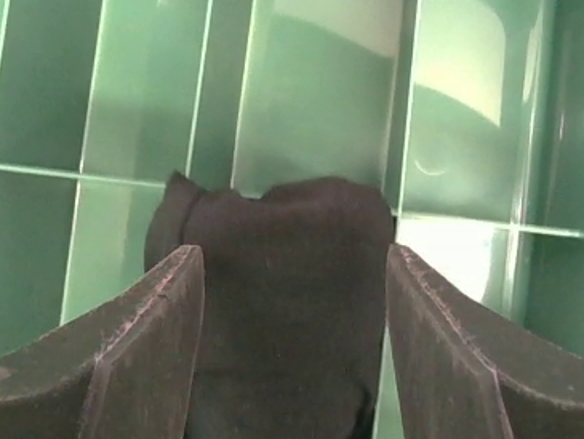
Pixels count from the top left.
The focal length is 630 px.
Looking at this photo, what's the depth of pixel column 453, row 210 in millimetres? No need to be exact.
234 millimeters

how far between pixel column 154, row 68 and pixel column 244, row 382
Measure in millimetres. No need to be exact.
134 millimeters

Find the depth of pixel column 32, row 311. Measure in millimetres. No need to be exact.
225 millimeters

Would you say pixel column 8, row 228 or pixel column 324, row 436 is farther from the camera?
pixel column 8, row 228

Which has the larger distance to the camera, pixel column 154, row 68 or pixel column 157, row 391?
pixel column 154, row 68

